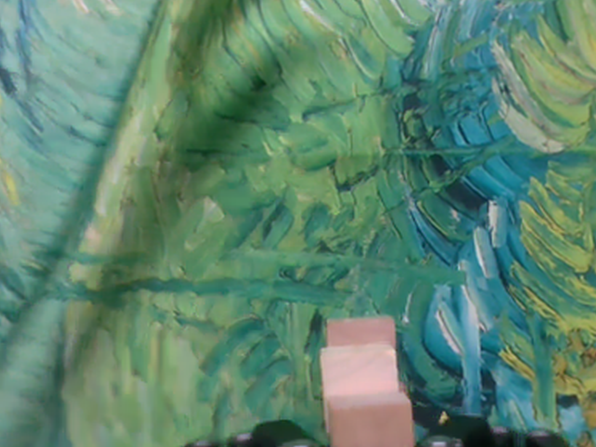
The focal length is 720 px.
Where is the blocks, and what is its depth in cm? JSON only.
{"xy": [366, 382], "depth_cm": 28.4}
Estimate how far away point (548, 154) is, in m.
0.36
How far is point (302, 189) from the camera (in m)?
0.35
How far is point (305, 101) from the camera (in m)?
0.35
